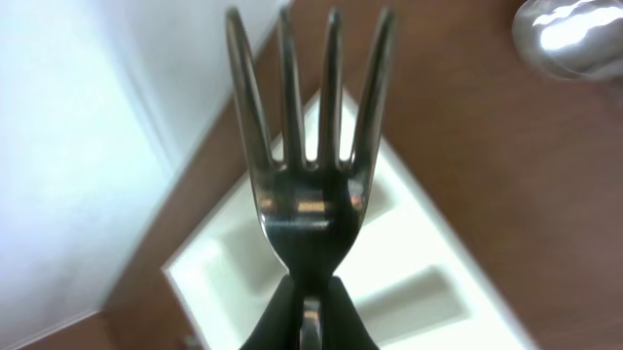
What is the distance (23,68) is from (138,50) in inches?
3.48

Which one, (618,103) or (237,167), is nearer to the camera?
(618,103)

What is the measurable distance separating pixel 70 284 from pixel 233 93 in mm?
639

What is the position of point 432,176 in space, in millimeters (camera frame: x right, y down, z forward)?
(111, 2, 283)

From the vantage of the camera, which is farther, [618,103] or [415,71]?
[415,71]

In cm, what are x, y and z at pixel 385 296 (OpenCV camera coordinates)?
(8.2, 13.0, 33.3)

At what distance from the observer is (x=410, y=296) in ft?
1.030

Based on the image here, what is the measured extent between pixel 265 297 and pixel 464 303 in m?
0.269

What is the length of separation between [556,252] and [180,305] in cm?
61.1

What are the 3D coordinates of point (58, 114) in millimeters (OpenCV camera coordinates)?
(-246, -59, 308)

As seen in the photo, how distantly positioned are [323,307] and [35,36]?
30.3 centimetres

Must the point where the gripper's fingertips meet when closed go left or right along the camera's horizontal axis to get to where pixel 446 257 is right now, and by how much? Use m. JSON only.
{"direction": "right", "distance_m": 0.106}

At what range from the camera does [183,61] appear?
1.118ft

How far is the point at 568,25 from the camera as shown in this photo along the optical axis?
0.201 meters

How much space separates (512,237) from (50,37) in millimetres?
400

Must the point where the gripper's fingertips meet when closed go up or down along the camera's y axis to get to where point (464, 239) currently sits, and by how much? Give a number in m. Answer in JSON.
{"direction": "down", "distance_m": 0.023}

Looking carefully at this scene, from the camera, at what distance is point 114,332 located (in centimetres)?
87.8

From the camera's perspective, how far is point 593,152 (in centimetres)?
21.5

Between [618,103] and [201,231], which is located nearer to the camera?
[618,103]

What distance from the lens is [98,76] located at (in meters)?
0.297

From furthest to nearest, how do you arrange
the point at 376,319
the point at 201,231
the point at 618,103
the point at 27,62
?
the point at 201,231, the point at 376,319, the point at 27,62, the point at 618,103

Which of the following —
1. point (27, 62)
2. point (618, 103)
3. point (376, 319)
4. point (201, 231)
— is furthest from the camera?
point (201, 231)

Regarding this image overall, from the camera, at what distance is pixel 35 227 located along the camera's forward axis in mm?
449

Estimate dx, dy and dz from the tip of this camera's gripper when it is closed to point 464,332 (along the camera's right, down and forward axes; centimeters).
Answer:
(12.3, 9.0, 15.2)

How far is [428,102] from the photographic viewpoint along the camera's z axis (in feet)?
0.894

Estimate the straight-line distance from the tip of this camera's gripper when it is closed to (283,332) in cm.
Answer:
3.6

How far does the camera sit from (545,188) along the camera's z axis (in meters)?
0.234
